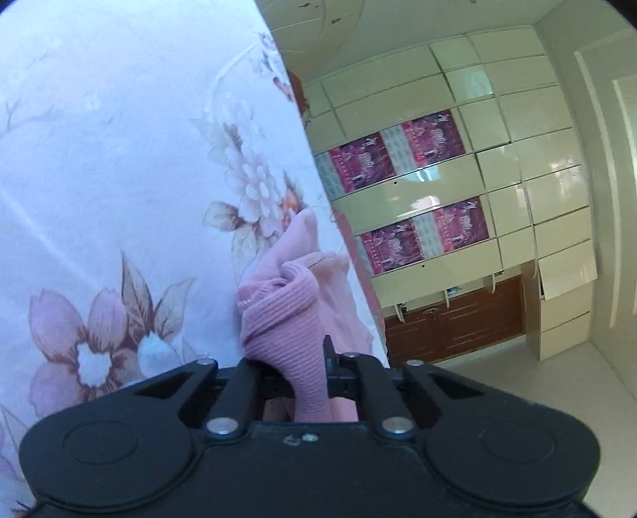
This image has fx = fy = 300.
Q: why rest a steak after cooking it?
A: Resting helps it hold on to its juices when you cut it.
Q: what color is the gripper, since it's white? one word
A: Black
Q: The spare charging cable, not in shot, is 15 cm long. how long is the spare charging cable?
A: 15 cm
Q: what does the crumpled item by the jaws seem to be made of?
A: Soft knit fabric
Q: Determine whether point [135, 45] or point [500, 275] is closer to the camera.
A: point [135, 45]
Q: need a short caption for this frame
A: Gripper at pink cloth on floral sheet
